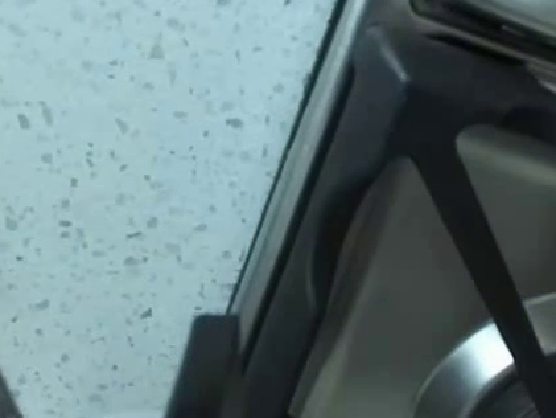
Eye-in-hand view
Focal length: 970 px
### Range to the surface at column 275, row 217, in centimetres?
30.8

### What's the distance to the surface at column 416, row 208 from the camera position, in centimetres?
32.6

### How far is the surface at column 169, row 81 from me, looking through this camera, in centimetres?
29.7

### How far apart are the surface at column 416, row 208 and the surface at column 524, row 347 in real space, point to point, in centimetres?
6.0

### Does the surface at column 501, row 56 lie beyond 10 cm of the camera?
Yes.

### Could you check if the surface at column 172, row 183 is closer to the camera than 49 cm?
Yes.

